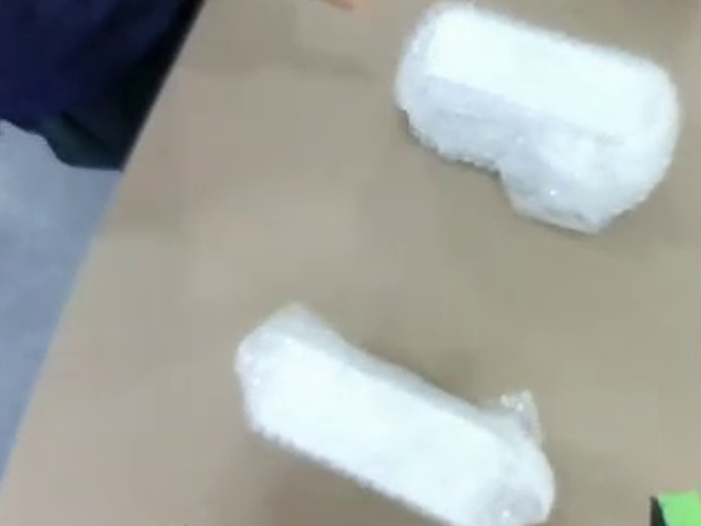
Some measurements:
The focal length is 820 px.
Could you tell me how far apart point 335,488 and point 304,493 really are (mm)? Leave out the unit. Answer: 20
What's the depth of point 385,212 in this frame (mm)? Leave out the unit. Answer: 500
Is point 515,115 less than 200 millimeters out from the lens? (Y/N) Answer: N
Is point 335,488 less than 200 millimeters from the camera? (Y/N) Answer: N
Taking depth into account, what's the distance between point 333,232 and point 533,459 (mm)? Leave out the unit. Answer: 194
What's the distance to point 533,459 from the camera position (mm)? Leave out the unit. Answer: 382
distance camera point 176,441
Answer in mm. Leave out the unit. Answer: 496
